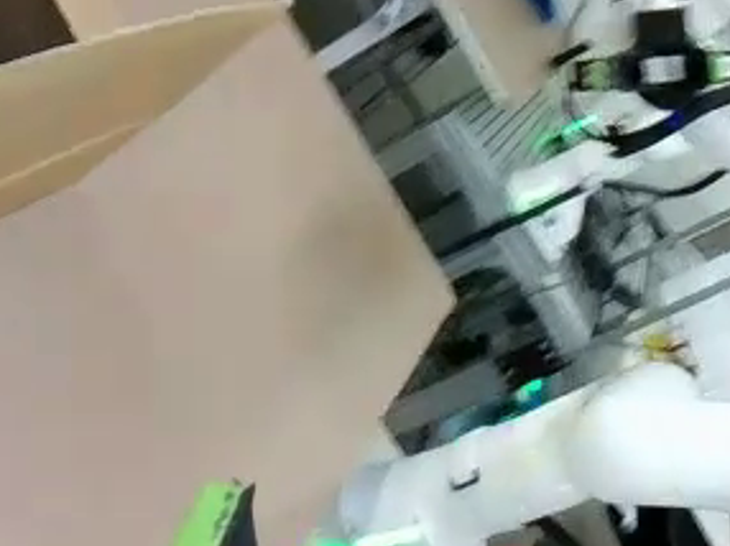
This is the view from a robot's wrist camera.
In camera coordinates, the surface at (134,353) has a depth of 0.663 meters.
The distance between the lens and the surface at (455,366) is 2.257 meters.
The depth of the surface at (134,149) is 0.757 meters.
